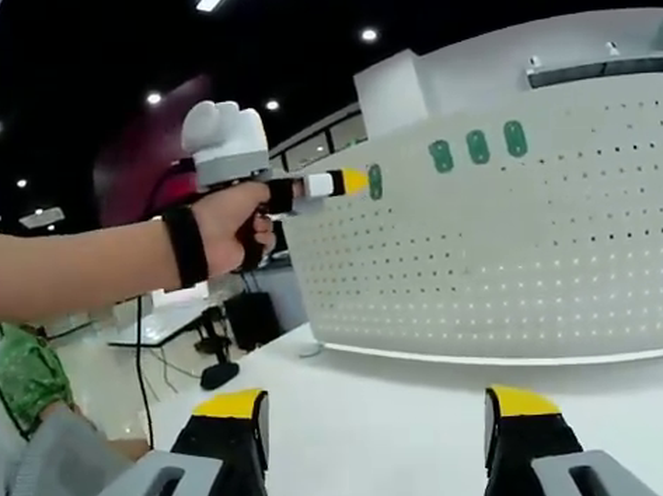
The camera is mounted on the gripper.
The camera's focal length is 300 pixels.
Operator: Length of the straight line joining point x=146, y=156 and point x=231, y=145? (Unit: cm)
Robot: 73.7 cm.
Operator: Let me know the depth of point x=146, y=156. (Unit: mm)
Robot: 747 mm.
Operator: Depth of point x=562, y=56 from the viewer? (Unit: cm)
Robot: 160.6 cm.
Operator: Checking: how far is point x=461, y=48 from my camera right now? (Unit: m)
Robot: 2.242 m.
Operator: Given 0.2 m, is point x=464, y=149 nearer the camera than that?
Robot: No.
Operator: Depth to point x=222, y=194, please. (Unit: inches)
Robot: 8.9 in.
